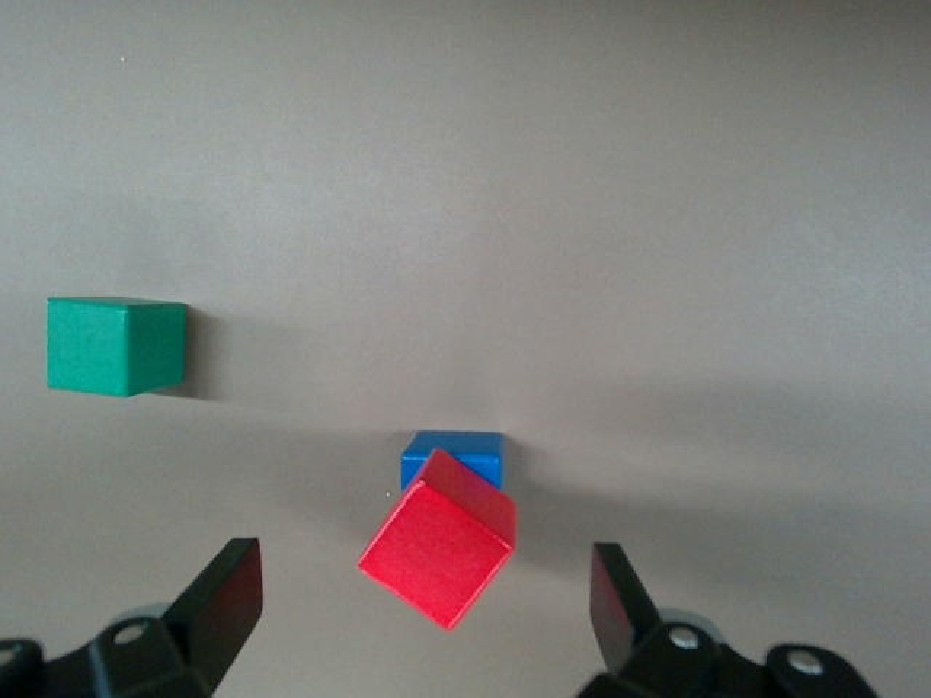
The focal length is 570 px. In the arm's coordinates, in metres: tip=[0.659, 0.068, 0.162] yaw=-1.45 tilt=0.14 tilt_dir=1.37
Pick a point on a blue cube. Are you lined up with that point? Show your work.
Blue cube: at (454, 454)
Spot straight below the gripper: (477, 452)
Error right in the picture ≈ -0.012 m
Error up in the picture ≈ -0.001 m
Picture right, in the arm's axes = (cos(yaw), sin(yaw)) = (cos(-1.45), sin(-1.45)) = (0.121, -0.993)
Picture up, in the arm's axes = (-sin(yaw), cos(yaw)) = (0.993, 0.121)
Move = error right × picture right + error up × picture up = -0.012 × (0.121, -0.993) + (-0.001) × (0.993, 0.121) = (-0.002, 0.012) m
Goal = tip + move = (0.659, 0.068) + (-0.002, 0.012) = (0.657, 0.080) m
Length of the move = √((-0.002)² + 0.012²) = 0.012 m
Lined up (within 0.02 m)? 0.012 < 0.02, so yes
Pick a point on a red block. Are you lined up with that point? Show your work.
Red block: at (440, 553)
Spot straight below the gripper: (477, 452)
Error right in the picture ≈ -0.011 m
Error up in the picture ≈ -0.029 m
Picture right, in the arm's axes = (cos(yaw), sin(yaw)) = (cos(-1.45), sin(-1.45)) = (0.121, -0.993)
Picture up, in the arm's axes = (-sin(yaw), cos(yaw)) = (0.993, 0.121)
Move = error right × picture right + error up × picture up = -0.011 × (0.121, -0.993) + (-0.029) × (0.993, 0.121) = (-0.030, 0.007) m
Goal = tip + move = (0.659, 0.068) + (-0.030, 0.007) = (0.629, 0.075) m
Length of the move = √((-0.030)² + 0.007²) = 0.031 m
Lined up (within 0.02 m)? 0.031 ≥ 0.02, so no
